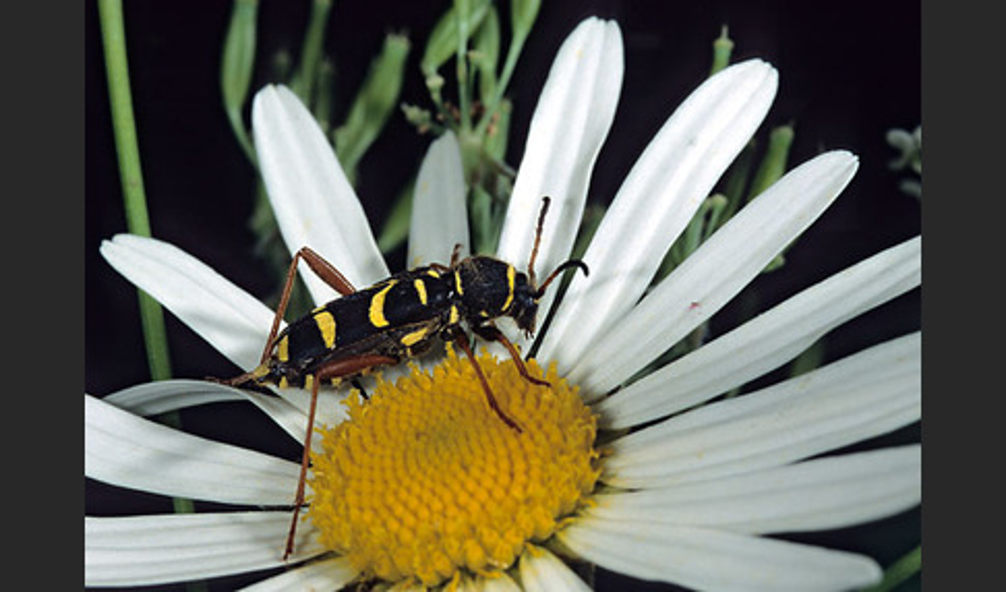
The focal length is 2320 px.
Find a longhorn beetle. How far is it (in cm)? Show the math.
Location: (396, 326)
Opposite edges: (226, 383), (582, 263)
Apparent size = sqrt((582 - 226)^2 + (383 - 263)^2) = 376 px
True size ≈ 1.5 cm
Distance from the camera = focal length * true size / apparent size = 2320 * 1.5 / 376 = 9.3 cm
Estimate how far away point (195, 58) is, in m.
0.110
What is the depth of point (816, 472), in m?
0.082
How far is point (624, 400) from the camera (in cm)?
9.4
